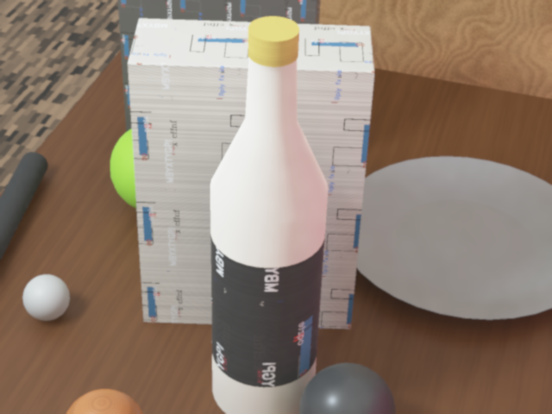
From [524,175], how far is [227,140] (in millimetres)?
362

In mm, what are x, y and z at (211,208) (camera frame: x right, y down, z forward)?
(-41, 1, 723)

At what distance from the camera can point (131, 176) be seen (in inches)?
37.58

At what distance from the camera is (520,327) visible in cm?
89.6

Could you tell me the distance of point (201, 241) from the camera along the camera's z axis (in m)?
0.837

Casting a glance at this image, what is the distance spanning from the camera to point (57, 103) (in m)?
2.363

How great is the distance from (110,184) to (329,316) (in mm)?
269

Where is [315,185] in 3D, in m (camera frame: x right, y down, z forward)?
(0.025, -0.013, 0.705)

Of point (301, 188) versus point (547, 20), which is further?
point (547, 20)

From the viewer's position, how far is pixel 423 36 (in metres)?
1.278

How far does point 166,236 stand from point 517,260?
12.32 inches

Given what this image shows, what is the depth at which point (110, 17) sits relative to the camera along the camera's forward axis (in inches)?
105.06

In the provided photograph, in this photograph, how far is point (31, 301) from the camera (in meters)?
0.866

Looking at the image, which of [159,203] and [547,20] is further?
[547,20]

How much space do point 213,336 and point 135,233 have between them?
0.214m

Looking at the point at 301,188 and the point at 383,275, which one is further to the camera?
the point at 383,275

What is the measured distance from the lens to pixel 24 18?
265.4cm
